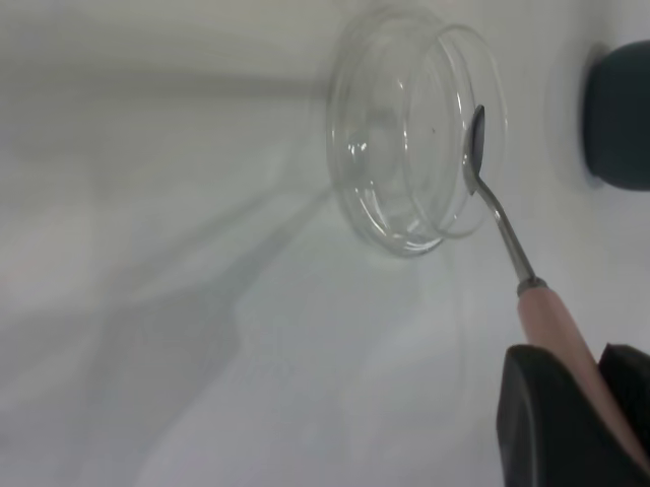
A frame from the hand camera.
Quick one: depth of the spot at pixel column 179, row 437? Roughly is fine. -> 169 millimeters
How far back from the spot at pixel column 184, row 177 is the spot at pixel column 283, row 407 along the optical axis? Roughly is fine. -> 36 millimeters
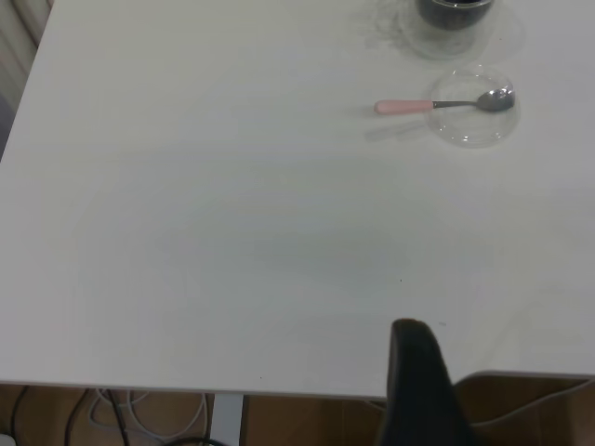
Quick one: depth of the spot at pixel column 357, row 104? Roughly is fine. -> 562 millimeters
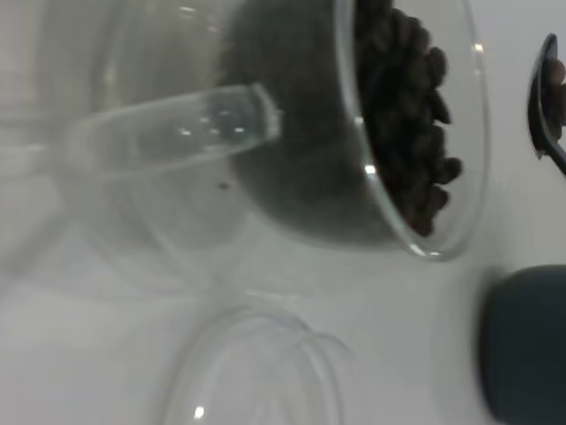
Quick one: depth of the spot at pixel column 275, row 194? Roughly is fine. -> 207 millimeters
